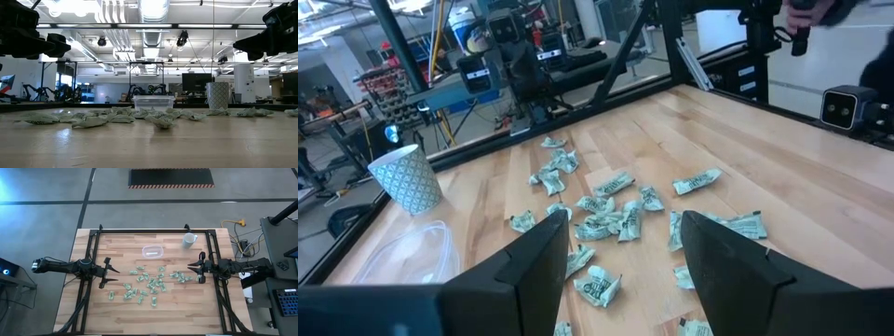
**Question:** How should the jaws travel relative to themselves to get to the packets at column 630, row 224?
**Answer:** Right 18 mm, down 87 mm and forward 150 mm.

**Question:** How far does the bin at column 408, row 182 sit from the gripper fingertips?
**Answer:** 430 mm.

